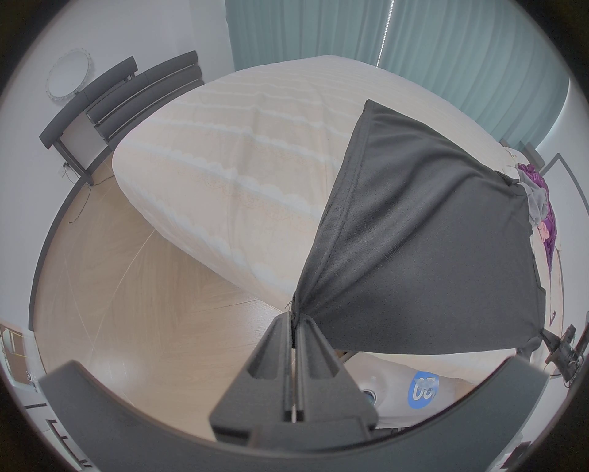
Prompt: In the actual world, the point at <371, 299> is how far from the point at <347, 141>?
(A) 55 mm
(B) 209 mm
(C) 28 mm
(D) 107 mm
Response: (B) 209 mm

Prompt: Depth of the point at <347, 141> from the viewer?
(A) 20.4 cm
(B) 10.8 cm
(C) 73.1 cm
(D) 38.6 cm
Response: (A) 20.4 cm

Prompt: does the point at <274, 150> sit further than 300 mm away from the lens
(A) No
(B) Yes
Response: (A) No

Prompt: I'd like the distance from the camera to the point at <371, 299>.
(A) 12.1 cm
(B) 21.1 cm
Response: (A) 12.1 cm

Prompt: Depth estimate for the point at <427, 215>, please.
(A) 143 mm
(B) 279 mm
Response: (A) 143 mm

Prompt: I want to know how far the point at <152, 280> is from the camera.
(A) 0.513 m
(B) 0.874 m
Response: (A) 0.513 m

